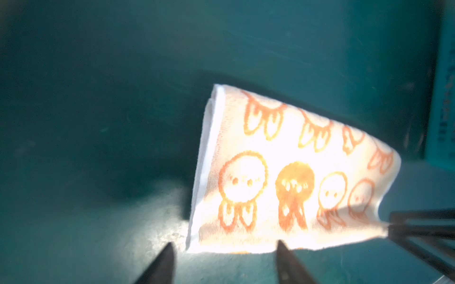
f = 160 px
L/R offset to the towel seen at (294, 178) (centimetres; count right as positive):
6.4
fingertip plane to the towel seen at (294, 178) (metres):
0.055
